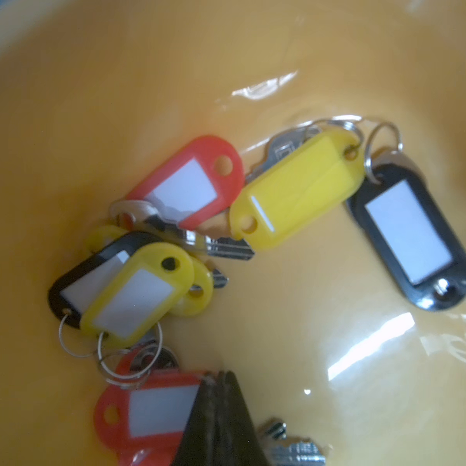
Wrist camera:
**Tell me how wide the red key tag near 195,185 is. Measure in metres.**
0.032

